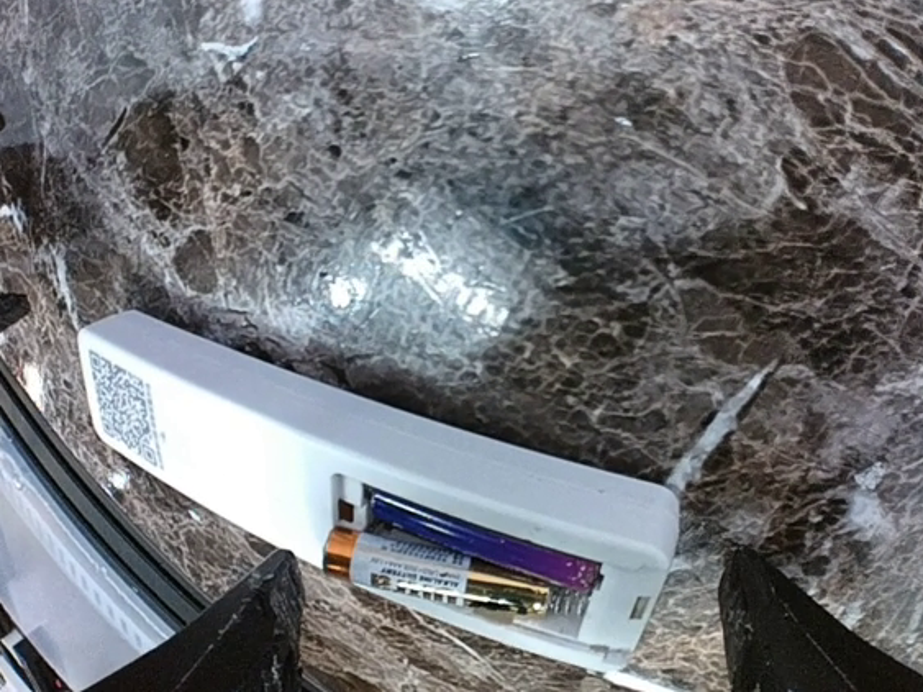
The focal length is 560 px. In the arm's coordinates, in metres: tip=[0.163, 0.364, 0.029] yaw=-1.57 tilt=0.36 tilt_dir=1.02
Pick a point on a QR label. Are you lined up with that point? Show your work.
QR label: pixel (125, 400)
Spot straight below the gripper: (511, 585)
Gap right in the picture ~ -0.098 m
Gap up in the picture ~ 0.021 m
Picture right, in the arm's axes = (cos(yaw), sin(yaw)) = (cos(-1.57), sin(-1.57)) = (0.001, -1.000)
Picture up, in the arm's axes = (-sin(yaw), cos(yaw)) = (1.000, 0.001)
Move = gap right * picture right + gap up * picture up = -0.098 * (0.001, -1.000) + 0.021 * (1.000, 0.001) = (0.021, 0.098) m
Goal = tip + move = (0.163, 0.364) + (0.021, 0.098) = (0.184, 0.462) m
Distance to move = sqrt(0.021**2 + 0.098**2) = 0.100 m
Lined up (within 0.02 m)? 0.100 >= 0.02, so no
